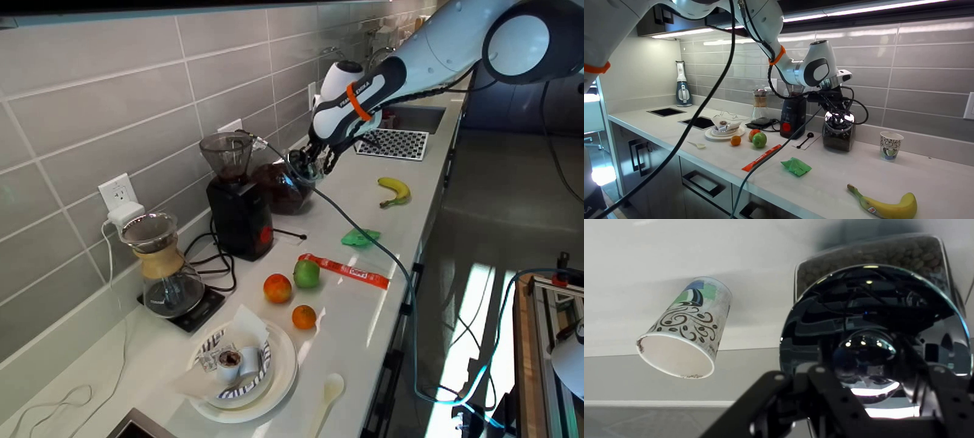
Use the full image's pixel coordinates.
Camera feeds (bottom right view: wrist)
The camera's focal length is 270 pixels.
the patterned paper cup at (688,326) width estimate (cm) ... 8
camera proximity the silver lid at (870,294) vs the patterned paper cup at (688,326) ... silver lid
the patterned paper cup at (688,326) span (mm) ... 130
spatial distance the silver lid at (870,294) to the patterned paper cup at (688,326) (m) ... 0.21
